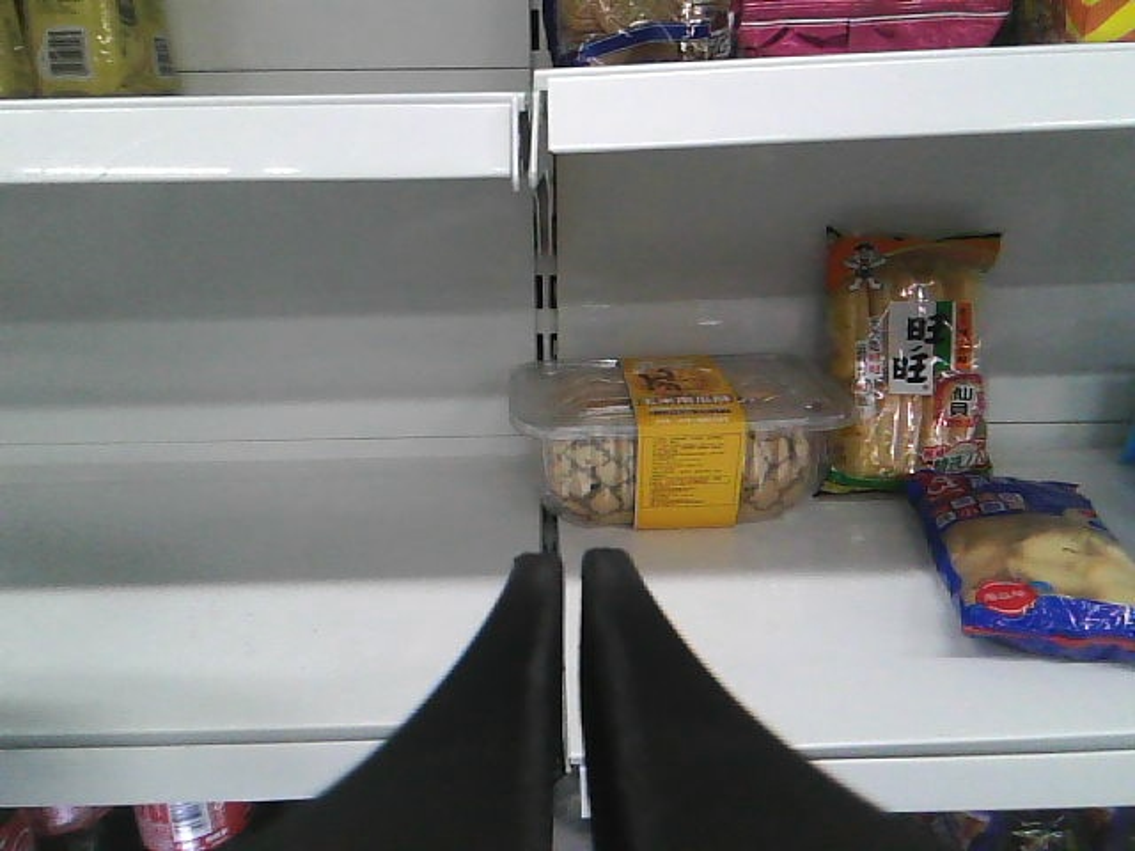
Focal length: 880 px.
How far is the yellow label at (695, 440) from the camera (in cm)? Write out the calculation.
Real size ≈ 6.9 cm
Edges: (638, 443), (743, 439)
Size in the image = √((743 - 638)² + (443 - 439)²) = 105 px
Depth = focal length · real size / size in the image = 880 · 6.9 / 105 = 57.8 cm
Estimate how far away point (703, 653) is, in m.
0.49
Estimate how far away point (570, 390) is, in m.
0.65
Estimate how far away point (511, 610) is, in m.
0.10
